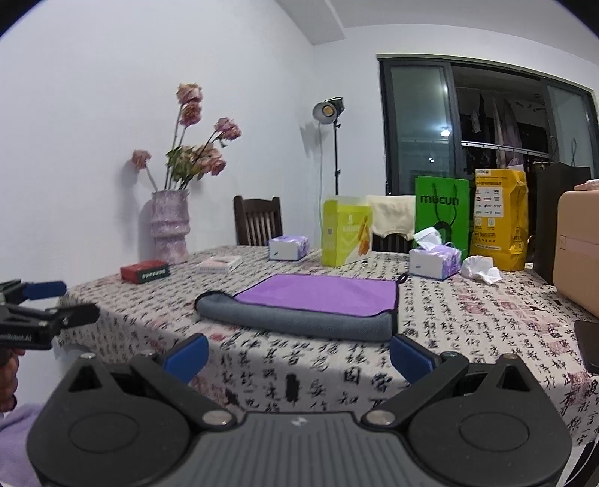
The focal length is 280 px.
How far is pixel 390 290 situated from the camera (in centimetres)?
53.6

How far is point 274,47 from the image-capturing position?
1474mm

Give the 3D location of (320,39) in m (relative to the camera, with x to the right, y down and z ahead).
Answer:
(0.184, -2.176, 1.951)

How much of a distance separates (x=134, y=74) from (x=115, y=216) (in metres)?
0.518

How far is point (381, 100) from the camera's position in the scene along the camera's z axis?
79.81 inches

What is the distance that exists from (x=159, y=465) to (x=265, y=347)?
303 millimetres

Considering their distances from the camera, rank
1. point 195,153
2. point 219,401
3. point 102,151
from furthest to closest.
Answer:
point 195,153 > point 102,151 > point 219,401

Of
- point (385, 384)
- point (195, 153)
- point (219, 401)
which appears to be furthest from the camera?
point (195, 153)

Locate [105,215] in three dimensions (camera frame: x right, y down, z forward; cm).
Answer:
(-59.7, -16.7, 68.7)

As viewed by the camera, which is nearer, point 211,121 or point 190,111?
point 190,111

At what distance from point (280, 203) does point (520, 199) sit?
1411mm

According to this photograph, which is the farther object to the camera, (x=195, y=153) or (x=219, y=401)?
(x=195, y=153)

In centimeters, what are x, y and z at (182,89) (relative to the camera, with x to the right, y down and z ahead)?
(-34.0, -51.7, 62.3)

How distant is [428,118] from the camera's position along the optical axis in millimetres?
1999

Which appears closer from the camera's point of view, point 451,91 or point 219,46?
point 219,46

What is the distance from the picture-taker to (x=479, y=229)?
2.463ft

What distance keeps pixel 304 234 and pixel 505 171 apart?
5.252ft

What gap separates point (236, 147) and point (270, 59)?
2.663 ft

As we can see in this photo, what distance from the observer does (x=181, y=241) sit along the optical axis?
855mm

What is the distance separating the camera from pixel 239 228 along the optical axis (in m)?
1.350

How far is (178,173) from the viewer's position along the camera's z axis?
0.782 meters

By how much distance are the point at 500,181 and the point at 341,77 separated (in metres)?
2.059

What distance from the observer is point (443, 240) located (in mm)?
795
